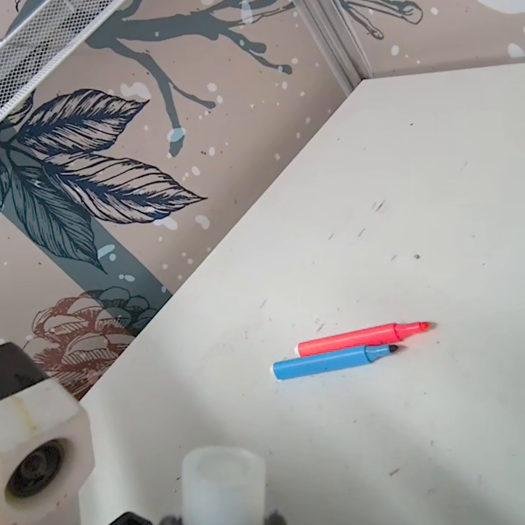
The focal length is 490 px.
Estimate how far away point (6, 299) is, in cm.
68.7
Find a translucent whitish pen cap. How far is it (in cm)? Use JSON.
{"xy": [221, 474], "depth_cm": 8.6}
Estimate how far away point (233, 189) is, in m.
0.795
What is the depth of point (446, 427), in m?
0.336
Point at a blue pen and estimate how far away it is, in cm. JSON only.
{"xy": [357, 356], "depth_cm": 41.1}
